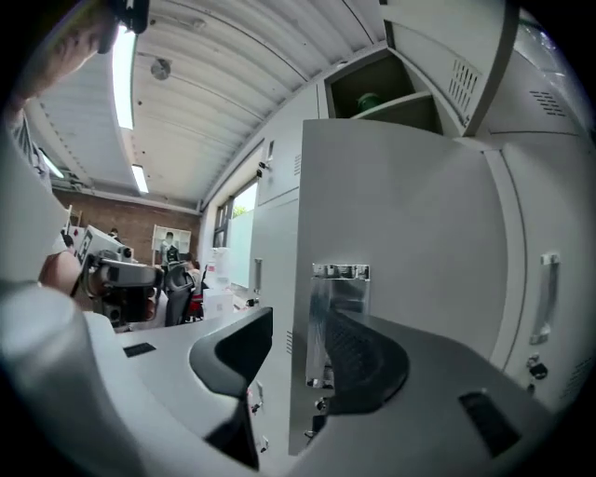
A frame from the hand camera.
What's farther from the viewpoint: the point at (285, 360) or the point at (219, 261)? point at (219, 261)
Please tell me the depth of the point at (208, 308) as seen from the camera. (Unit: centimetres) 119
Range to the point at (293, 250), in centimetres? 32
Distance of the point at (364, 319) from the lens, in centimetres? 7
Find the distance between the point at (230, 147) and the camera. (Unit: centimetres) 187
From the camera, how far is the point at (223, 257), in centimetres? 139
